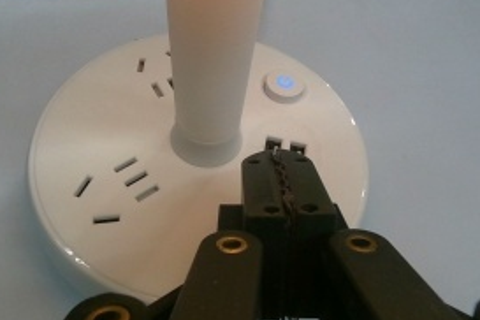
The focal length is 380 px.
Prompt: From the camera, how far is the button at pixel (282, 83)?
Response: 0.146 metres

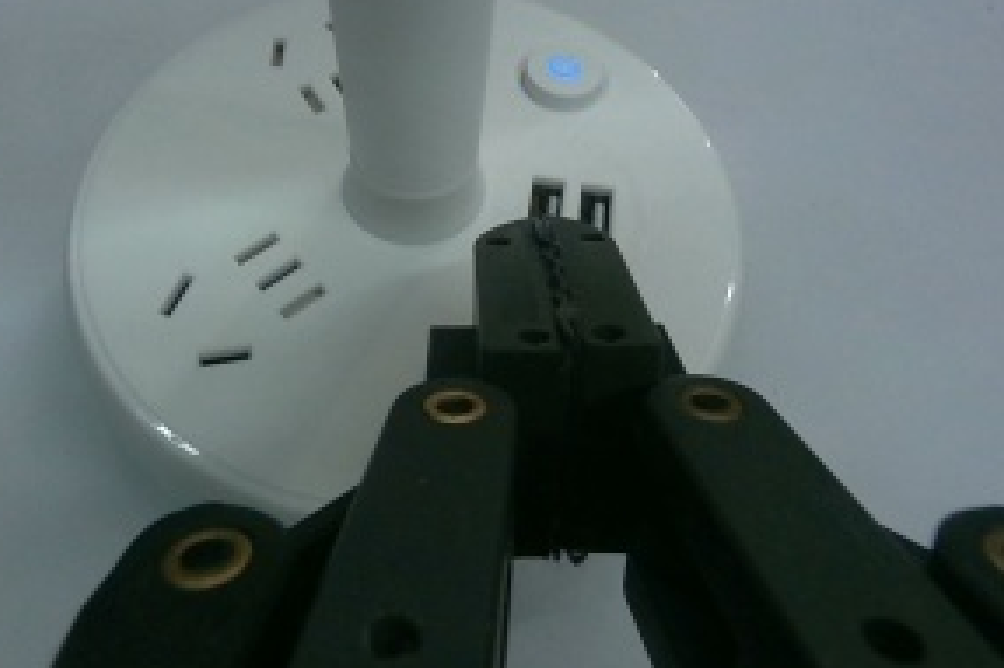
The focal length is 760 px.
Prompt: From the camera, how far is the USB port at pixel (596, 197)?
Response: 0.133 metres

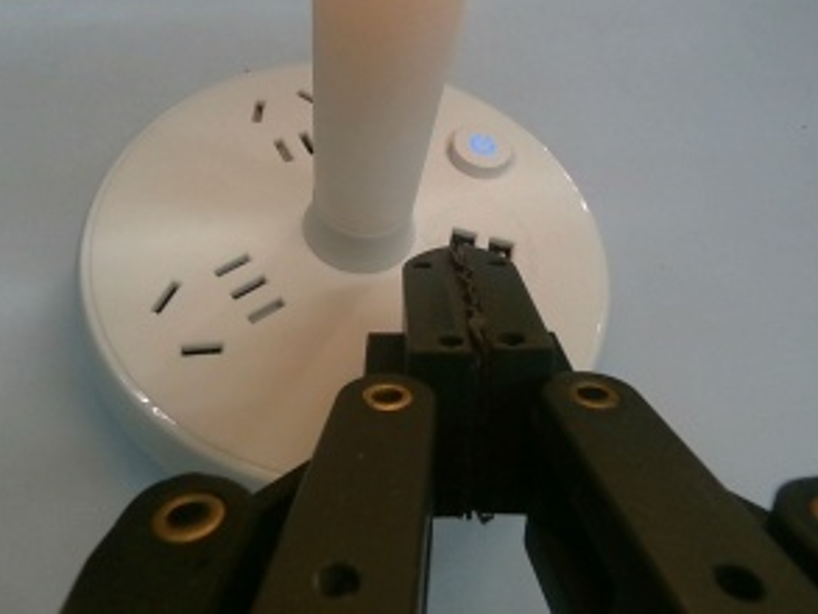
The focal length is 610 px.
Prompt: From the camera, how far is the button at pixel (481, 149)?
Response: 0.147 metres

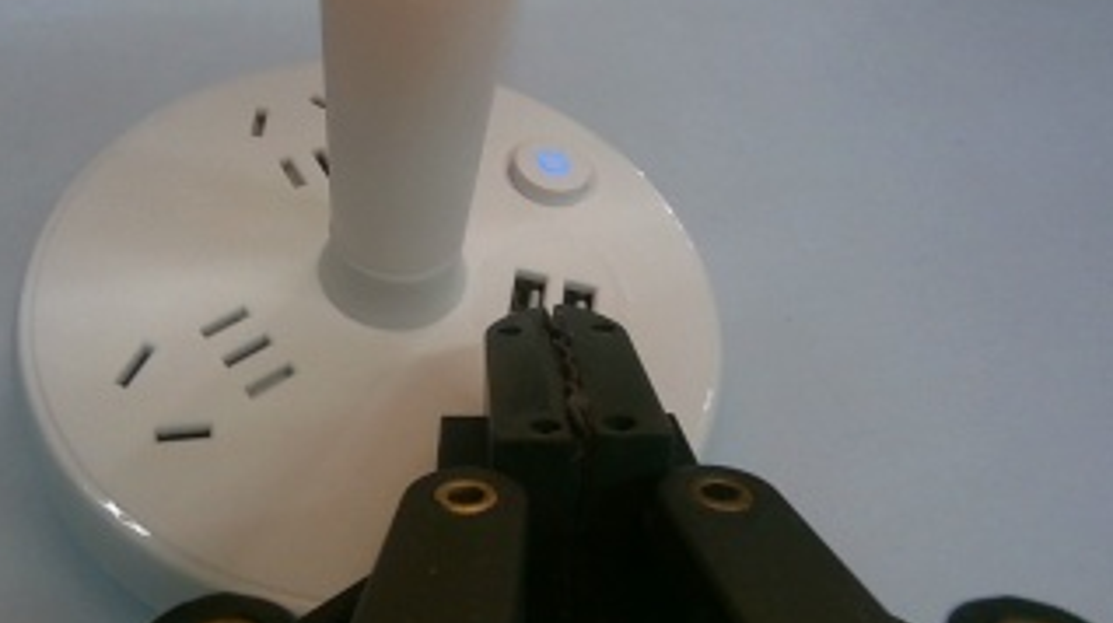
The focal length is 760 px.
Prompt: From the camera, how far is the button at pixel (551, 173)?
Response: 0.141 metres

